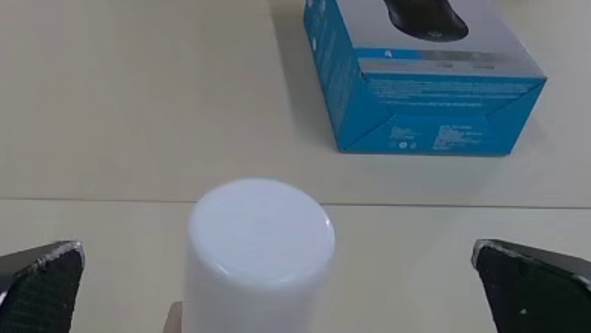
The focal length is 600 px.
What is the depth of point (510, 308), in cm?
9.1
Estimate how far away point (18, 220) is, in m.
0.235
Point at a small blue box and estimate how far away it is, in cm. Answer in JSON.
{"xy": [425, 71], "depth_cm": 25.1}
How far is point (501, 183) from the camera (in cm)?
27.4
